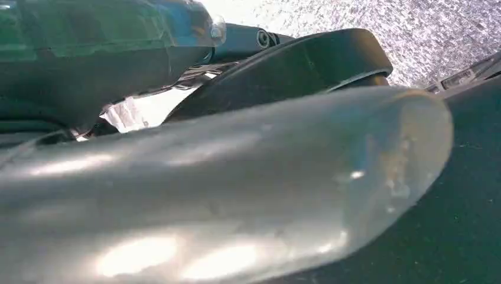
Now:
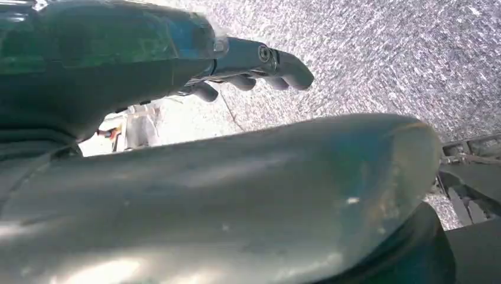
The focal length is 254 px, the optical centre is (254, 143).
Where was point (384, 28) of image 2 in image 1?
out of view
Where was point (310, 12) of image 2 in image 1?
out of view
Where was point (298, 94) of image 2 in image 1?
hidden
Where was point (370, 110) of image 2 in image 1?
hidden
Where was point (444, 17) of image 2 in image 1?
out of view
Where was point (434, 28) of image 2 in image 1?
out of view
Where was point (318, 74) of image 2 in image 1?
hidden
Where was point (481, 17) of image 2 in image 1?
out of view
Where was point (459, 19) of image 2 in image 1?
out of view
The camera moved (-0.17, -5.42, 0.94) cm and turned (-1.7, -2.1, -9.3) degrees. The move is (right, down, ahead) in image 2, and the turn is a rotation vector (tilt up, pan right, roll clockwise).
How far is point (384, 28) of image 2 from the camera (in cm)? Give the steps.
Same point in image 1: out of view, so can't triangulate
Depth by eye ≈ 34.6 cm
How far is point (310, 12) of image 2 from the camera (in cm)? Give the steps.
Same point in image 1: out of view, so can't triangulate
Depth by eye ≈ 43.4 cm
